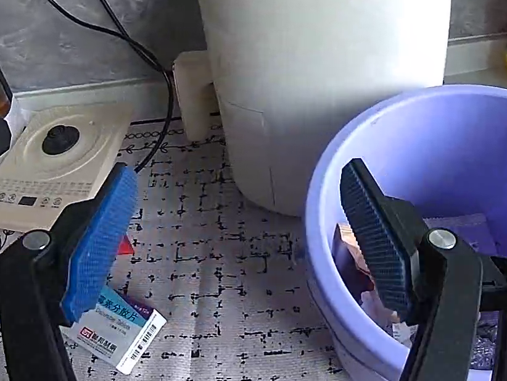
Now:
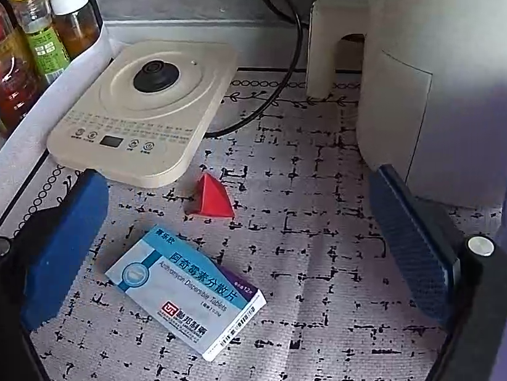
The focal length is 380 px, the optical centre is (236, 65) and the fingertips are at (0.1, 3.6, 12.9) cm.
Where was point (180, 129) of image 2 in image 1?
[82, 183]
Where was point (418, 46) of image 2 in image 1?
[247, 91]
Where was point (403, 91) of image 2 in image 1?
[246, 129]
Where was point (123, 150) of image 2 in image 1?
[37, 207]
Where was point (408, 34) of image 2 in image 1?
[237, 82]
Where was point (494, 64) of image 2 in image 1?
[321, 95]
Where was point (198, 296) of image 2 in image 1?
[107, 319]
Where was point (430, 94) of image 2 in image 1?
[267, 129]
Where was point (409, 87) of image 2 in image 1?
[249, 126]
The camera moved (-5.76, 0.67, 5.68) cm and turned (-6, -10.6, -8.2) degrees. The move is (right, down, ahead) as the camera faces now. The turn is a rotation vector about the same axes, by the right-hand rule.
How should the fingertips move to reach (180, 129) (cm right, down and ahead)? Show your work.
Same point in image 1: (82, 183)
Lens distortion: too large to triangulate
Depth by eye ≈ 37.3 cm
Right of the camera = (x − centre x) × depth / focal length = (180 − 236) × 37.3 / 380 = -5.5 cm
Down from the camera = (y − centre y) × depth / focal length = (129 − 65) × 37.3 / 380 = 6.3 cm
From the fingertips = (right, down, depth) − fingertips = (-5.5, 6.3, 37.3) − (0.1, 3.6, 12.9) = (-5.6, 2.7, 24.4) cm
Is that point where the fingertips would close? no
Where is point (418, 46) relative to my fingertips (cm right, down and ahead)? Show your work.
Same point in image 1: (247, 91)
Lens distortion: too large to triangulate
Depth by eye ≈ 22.3 cm
Right of the camera ≈ 11.6 cm
Down from the camera ≈ -1.2 cm
From the fingertips = (right, down, depth) − fingertips = (11.6, -1.2, 22.3) − (0.1, 3.6, 12.9) = (11.5, -4.8, 9.4) cm
Is that point where the fingertips would close? no
